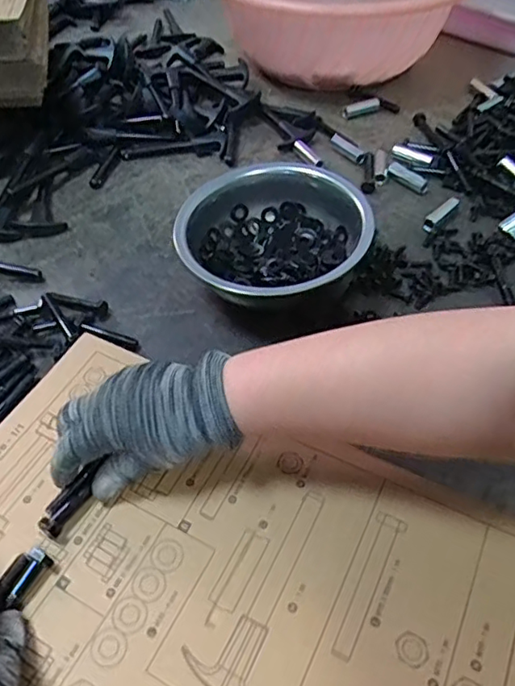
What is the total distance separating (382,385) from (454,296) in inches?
10.58

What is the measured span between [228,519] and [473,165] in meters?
0.49

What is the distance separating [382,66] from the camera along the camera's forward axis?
0.77 metres

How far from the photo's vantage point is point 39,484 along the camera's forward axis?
0.39m

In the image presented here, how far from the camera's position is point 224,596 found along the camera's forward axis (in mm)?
343

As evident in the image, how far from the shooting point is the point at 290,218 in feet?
1.94

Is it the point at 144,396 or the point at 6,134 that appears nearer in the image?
the point at 144,396

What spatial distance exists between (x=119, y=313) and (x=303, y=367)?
25.8 centimetres

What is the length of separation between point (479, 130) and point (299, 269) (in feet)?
1.16

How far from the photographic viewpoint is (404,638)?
32.8cm

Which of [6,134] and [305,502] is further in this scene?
[6,134]

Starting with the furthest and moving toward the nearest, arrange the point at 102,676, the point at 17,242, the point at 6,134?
1. the point at 6,134
2. the point at 17,242
3. the point at 102,676

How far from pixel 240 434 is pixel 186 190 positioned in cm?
40.0

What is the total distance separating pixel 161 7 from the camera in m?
1.04

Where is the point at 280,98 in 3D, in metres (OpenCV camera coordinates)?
(0.031, -0.336, 0.776)

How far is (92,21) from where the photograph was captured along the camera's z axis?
99.6 cm

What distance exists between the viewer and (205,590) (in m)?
0.34

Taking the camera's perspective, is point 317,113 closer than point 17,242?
No

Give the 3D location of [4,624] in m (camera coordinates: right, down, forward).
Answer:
(-0.140, 0.156, 0.312)

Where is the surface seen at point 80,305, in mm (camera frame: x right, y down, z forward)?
(-167, -36, 529)

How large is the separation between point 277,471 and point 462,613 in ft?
0.46

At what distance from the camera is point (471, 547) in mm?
360

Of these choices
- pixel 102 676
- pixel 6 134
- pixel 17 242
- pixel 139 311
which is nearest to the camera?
pixel 102 676
